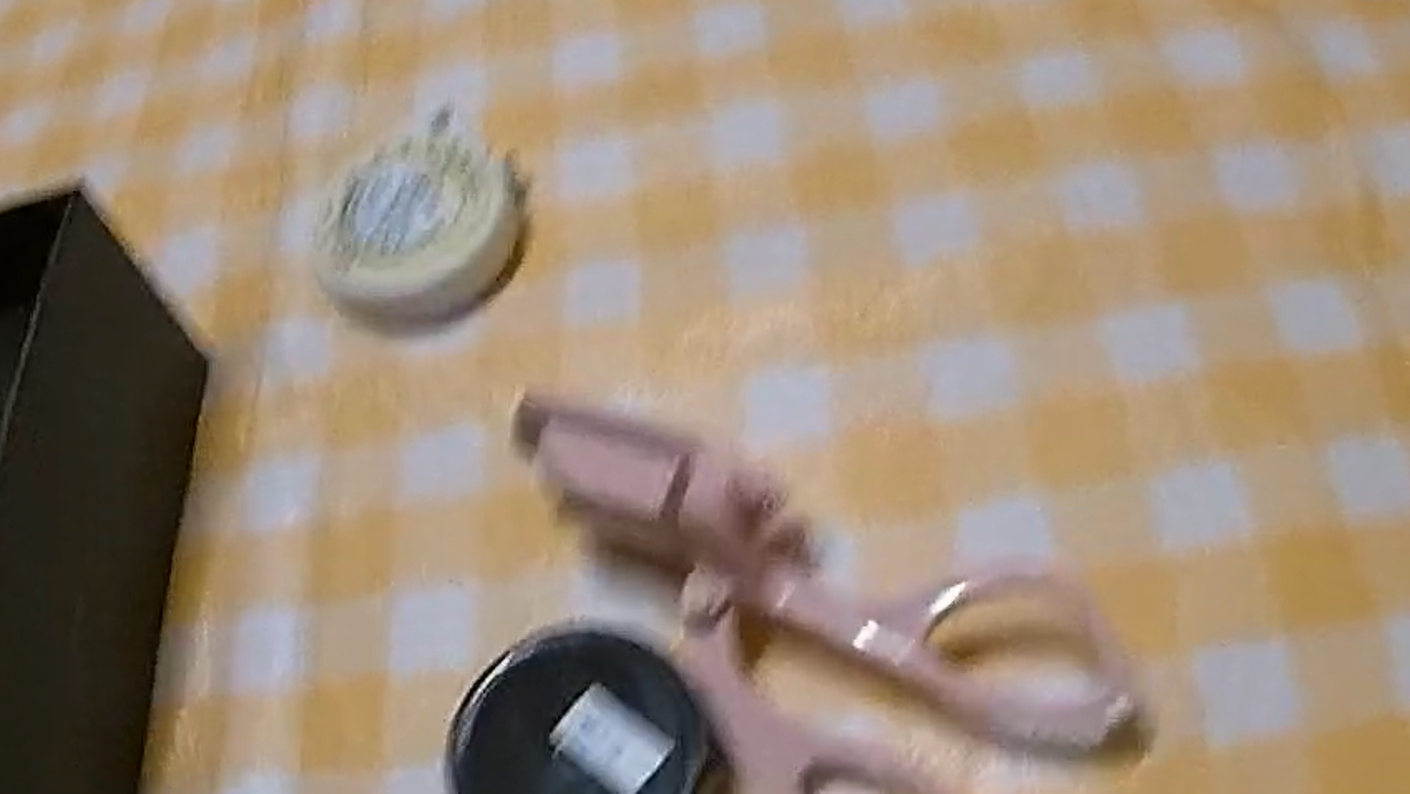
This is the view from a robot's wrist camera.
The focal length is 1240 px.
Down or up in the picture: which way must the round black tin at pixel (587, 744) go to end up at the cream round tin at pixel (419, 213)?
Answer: up
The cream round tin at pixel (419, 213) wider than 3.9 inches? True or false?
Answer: false
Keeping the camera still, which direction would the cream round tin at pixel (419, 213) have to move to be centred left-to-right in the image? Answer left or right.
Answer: right
